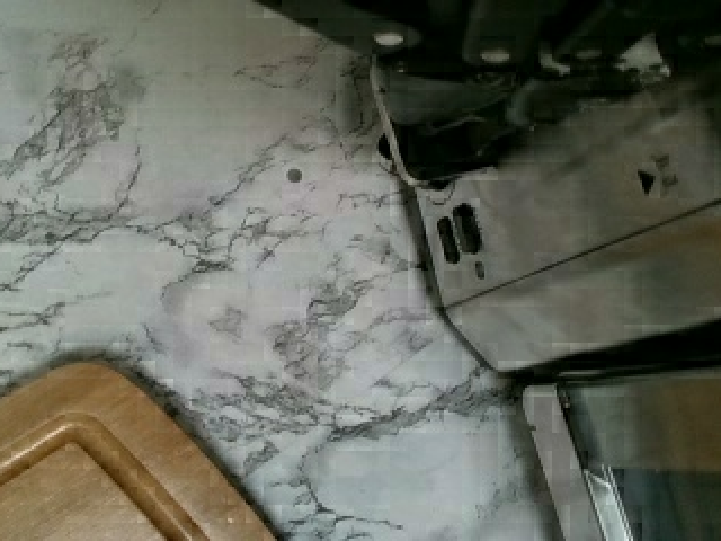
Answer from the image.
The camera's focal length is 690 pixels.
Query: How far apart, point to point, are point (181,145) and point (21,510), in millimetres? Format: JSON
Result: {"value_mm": 140}
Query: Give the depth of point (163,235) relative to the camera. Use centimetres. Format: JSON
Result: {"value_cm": 26.0}
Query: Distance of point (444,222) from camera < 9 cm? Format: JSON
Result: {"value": false}
